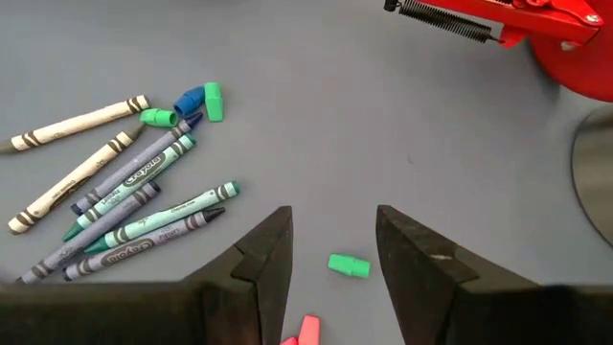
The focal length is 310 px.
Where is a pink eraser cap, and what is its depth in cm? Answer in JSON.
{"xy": [309, 331], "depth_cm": 17.5}
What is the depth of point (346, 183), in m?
0.205
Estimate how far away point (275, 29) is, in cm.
22.7
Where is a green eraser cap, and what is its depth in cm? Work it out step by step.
Position in the image: (348, 264)
Opposite edges: (328, 260), (368, 270)
Apparent span = √((368 − 328)² + (270 − 260)²) = 41 px
True span ≈ 2.4 cm
Depth = focal length × true span ÷ apparent span = 310 × 2.4 ÷ 41 = 18.1 cm
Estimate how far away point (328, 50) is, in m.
0.228
